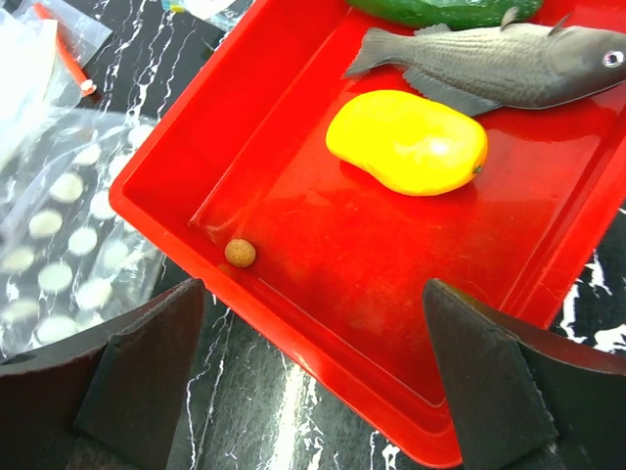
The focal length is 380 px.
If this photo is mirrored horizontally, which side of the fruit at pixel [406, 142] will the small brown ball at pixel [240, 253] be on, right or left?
Right.
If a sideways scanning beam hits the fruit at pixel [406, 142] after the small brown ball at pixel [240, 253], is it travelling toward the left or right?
Right.
